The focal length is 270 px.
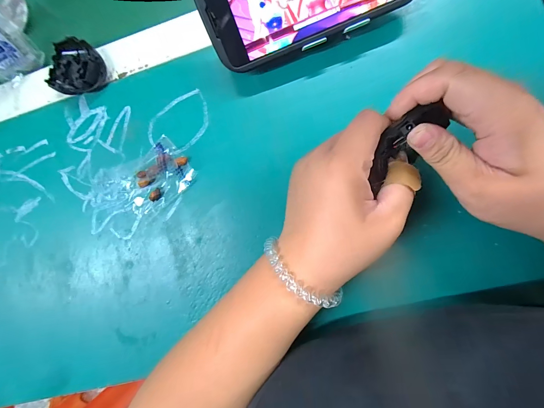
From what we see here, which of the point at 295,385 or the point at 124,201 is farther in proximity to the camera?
the point at 124,201

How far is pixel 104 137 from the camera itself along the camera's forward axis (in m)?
0.282

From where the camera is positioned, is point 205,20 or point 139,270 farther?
point 139,270

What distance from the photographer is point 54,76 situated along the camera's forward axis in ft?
0.919

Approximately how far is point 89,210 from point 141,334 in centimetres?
13.8

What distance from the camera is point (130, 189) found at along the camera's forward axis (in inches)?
10.78

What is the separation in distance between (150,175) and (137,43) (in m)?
0.140

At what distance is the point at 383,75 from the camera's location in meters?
0.248

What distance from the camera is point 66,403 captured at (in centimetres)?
103.1

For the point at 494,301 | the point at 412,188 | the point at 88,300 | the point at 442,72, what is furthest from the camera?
the point at 88,300

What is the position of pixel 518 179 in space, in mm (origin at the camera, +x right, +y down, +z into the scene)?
(130, -13, 144)

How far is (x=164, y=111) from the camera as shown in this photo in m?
0.274

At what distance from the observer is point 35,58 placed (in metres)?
0.292

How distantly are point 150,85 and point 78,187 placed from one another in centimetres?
13.1

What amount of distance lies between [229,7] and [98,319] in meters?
0.317

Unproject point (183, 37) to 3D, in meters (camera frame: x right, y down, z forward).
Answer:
(-0.089, -0.167, 0.275)

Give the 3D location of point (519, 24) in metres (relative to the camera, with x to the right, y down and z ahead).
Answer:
(0.207, -0.151, 0.229)

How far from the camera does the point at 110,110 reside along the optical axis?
282 mm

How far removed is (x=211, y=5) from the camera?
21.3 centimetres

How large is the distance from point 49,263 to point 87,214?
7.0 centimetres

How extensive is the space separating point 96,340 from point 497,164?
366 mm

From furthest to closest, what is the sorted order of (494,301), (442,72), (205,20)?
1. (494,301)
2. (205,20)
3. (442,72)

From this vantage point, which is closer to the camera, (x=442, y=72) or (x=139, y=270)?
(x=442, y=72)
